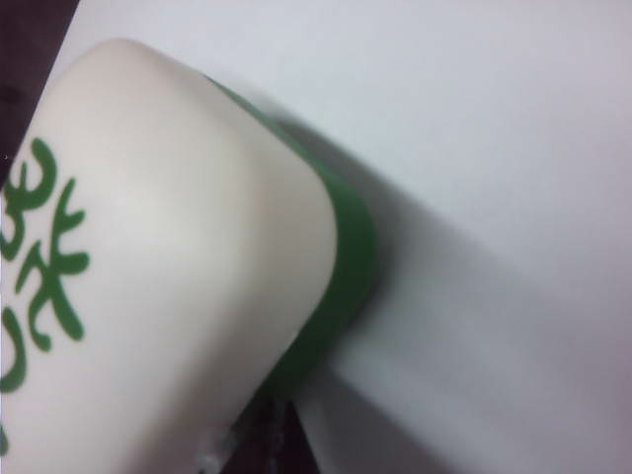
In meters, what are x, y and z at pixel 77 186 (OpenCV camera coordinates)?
(-0.045, -0.009, 0.084)

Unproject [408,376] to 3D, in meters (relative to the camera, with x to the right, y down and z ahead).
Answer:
(0.021, 0.035, 0.111)

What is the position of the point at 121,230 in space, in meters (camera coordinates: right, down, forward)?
(-0.034, -0.001, 0.076)

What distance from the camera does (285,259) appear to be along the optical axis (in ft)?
0.250

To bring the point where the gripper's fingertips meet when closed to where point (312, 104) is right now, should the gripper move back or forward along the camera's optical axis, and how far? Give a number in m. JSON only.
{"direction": "forward", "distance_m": 0.042}

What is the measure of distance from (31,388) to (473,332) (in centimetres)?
9.1

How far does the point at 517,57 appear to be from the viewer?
10.4cm

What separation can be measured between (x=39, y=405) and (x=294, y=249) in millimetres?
54

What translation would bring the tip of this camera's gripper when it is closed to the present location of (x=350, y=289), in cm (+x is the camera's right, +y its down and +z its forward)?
(1.6, -2.5, 0.9)

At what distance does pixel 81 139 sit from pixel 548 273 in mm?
98

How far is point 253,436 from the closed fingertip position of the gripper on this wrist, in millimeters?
12

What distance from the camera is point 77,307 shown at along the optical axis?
0.079m

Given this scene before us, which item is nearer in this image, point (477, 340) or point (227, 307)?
point (227, 307)

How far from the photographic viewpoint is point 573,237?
94mm

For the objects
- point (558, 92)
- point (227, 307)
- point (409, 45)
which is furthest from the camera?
point (409, 45)

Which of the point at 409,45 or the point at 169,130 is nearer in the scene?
the point at 169,130

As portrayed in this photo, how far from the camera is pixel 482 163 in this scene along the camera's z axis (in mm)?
106

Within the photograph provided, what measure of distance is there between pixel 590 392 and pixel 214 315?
7.4 cm

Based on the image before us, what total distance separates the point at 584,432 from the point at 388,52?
0.102 metres

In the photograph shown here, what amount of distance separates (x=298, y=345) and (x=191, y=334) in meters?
0.031

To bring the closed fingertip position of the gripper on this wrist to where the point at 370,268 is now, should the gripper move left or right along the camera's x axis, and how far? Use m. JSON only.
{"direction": "right", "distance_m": 0.021}

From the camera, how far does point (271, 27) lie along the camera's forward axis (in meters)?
0.152

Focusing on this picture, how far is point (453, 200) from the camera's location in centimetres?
10.9

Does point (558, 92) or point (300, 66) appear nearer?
point (558, 92)

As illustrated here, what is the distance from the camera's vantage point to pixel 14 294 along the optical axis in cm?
9.0

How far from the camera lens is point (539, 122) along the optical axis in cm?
10.0

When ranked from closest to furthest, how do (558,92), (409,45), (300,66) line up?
(558,92) → (409,45) → (300,66)
